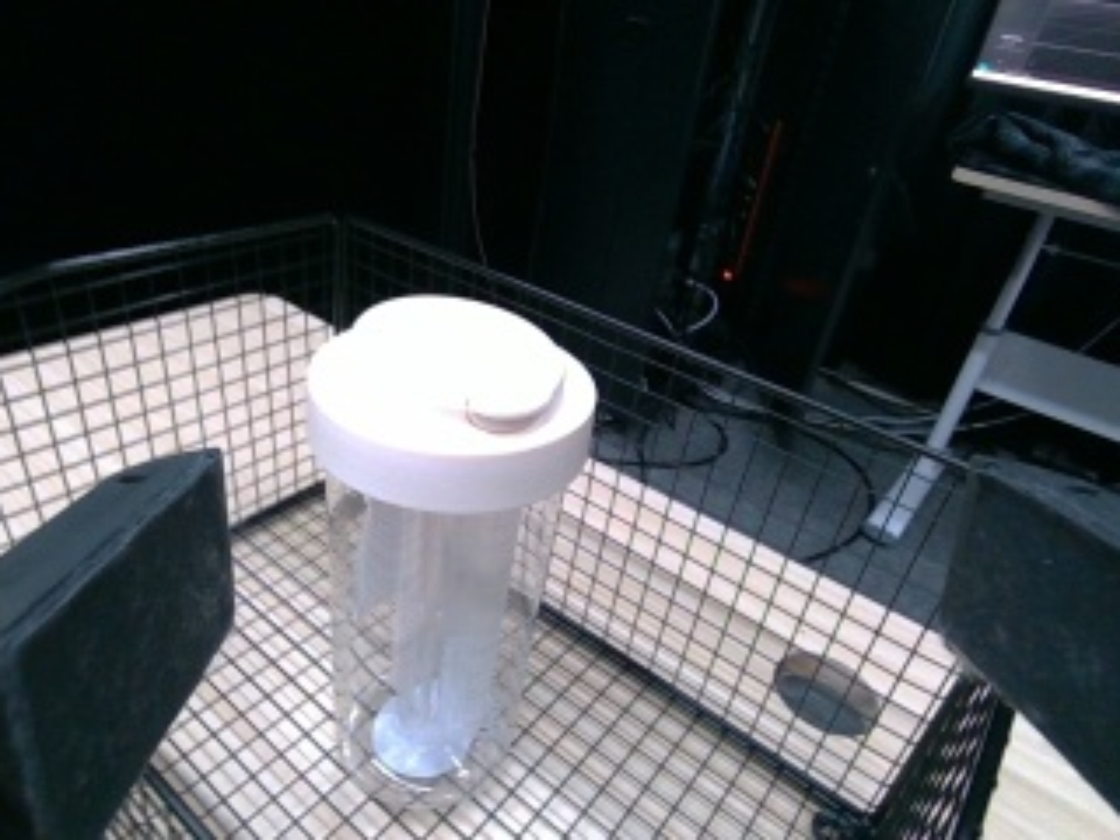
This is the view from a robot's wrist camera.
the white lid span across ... 76 mm
